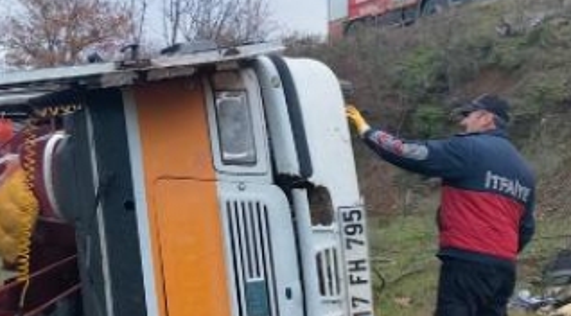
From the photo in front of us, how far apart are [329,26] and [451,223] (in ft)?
73.4

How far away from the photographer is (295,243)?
10.9 ft

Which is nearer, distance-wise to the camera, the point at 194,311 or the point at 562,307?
the point at 194,311

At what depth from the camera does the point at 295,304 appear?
3311 millimetres

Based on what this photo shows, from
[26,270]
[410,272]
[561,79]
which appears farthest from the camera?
[561,79]

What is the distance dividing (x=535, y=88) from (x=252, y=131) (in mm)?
15110

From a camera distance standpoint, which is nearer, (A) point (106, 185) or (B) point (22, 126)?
(A) point (106, 185)

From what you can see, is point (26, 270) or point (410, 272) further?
point (410, 272)

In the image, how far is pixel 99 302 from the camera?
3.20m

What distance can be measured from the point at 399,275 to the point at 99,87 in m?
6.09

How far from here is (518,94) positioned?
58.9 ft

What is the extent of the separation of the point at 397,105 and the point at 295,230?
16.3 m

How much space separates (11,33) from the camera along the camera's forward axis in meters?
23.3

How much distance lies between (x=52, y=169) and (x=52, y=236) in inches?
44.4

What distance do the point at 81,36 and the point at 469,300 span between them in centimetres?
1436

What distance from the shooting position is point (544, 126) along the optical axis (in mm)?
16897

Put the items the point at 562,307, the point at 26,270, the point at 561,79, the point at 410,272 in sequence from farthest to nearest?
the point at 561,79 → the point at 410,272 → the point at 562,307 → the point at 26,270

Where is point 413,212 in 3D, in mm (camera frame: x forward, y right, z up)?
(14865, 2054, -887)

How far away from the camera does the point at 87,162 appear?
3.20m

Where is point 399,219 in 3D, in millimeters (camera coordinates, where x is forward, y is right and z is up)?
(13933, 1712, -942)

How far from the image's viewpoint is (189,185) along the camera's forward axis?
10.5ft

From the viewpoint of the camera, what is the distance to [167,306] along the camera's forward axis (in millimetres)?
3116

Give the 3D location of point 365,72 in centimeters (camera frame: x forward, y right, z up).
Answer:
(2042, 175, 189)
